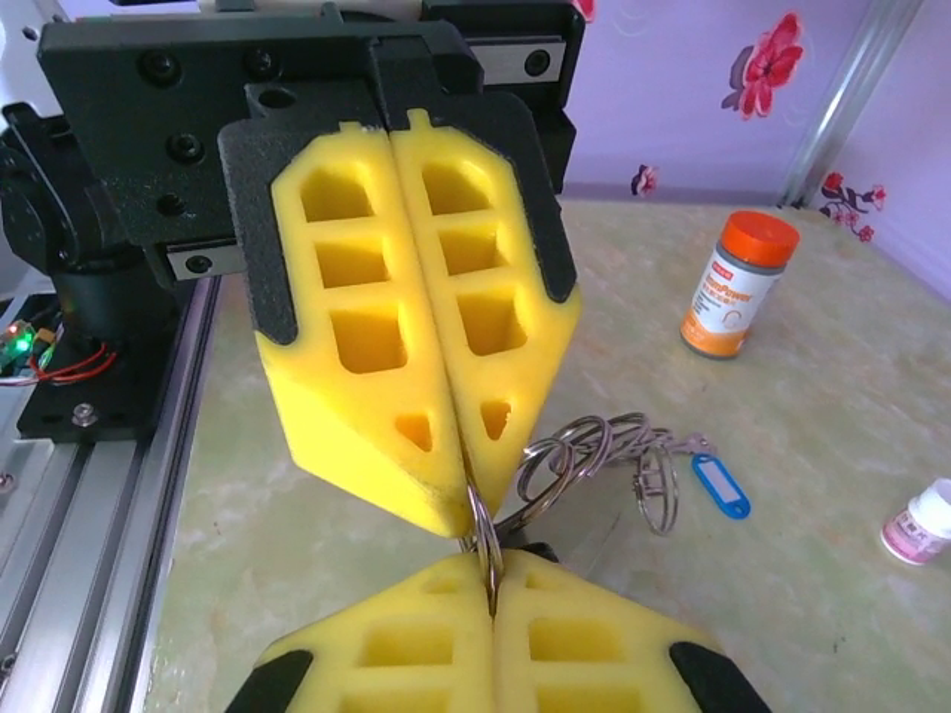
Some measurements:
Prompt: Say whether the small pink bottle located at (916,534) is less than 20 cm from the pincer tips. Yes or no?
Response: No.

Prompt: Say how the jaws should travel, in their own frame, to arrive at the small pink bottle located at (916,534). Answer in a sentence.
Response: In the end effector's frame, the offset from the fingertips to the small pink bottle located at (916,534) is 25 cm to the right, 16 cm down and 19 cm forward.

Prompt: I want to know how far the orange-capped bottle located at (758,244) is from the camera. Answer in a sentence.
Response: From the lens, the orange-capped bottle located at (758,244) is about 40 cm away.

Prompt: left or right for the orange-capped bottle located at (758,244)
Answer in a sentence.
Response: In the photo, the orange-capped bottle located at (758,244) is found to the right of the gripper.

